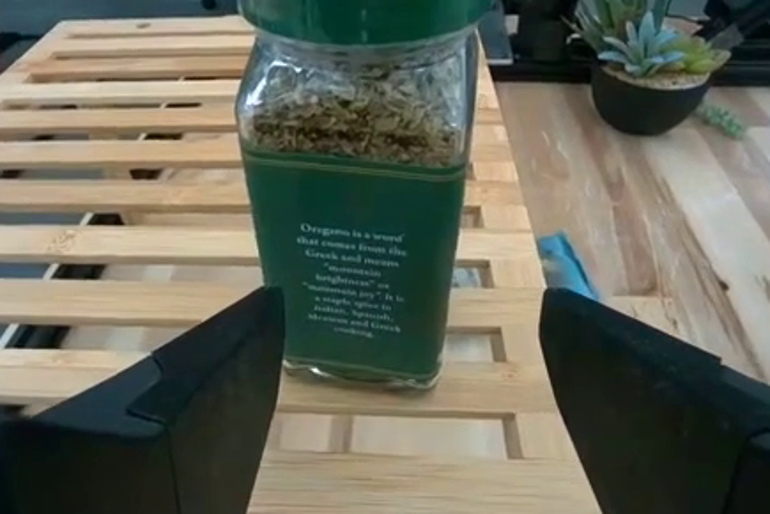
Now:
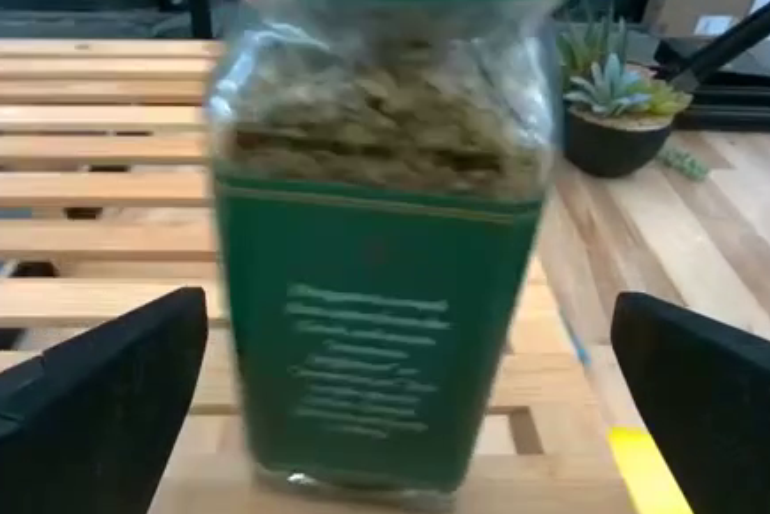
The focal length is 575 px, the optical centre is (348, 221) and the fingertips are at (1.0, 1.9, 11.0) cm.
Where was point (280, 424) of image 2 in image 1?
[297, 327]
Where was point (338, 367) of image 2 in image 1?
[334, 283]
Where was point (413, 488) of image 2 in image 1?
[396, 378]
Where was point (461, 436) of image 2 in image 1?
[427, 337]
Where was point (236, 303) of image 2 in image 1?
[261, 241]
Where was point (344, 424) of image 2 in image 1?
[341, 327]
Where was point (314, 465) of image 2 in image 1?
[323, 359]
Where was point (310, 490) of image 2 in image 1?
[324, 379]
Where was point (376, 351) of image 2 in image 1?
[358, 271]
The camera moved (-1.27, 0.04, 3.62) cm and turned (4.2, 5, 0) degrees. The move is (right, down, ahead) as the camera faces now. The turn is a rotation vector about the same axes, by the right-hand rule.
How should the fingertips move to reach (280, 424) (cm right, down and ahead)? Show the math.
Match in image 1: (297, 327)
Lens distortion: small
Corrected for the turn = (297, 327) rotated by (-4.2, -5, 0) degrees = (245, 373)
Parallax in y = 373 - 424 = -51 px
Pixels from centre = 373 - 221 = 152 px
Depth = (focal length × move down - pixels from centre × move ahead) / parallax = (575 × 0.04 - 152 × 3.62) / (-51) = (23 - 550.24) / (-51) = -527.24 / (-51) = 10.3 cm
Right of the camera = (x - centre x) × depth / focal length = (280 - 348) × 10.3 / 575 = -1.2 cm
Down from the camera = (y - centre y) × depth / focal length = (424 - 221) × 10.3 / 575 = 3.6 cm
From the fingertips = (right, down, depth) - fingertips = (-1.2, 3.6, 10.3) - (1.0, 1.9, 11.0) = (-2.2, 1.7, -0.7) cm
If I closed now, would that point be between the fingertips? maybe
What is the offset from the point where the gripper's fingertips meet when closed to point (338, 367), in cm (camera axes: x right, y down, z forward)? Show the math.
Match in image 1: (334, 283)
Lens distortion: small
Corrected for the turn = (334, 283) rotated by (-4.2, -5, 0) degrees = (283, 327)
Parallax in x = 283 - 338 = -55 px
Pixels from centre = 283 - 348 = -65 px
Depth = (focal length × move right - pixels from centre × move ahead) / parallax = (575 × (-1.27) - (-65) × 3.62) / (-55) = (-730.25 - (-235.3)) / (-55) = -494.95 / (-55) = 9.0 cm
Right of the camera = (x - centre x) × depth / focal length = (338 - 348) × 9.0 / 575 = -0.2 cm
Down from the camera = (y - centre y) × depth / focal length = (367 - 221) × 9.0 / 575 = 2.3 cm
From the fingertips = (right, down, depth) - fingertips = (-0.2, 2.3, 9.0) - (1.0, 1.9, 11.0) = (-1.2, 0.4, -2.0) cm
If I closed now, would that point be between the fingertips? yes
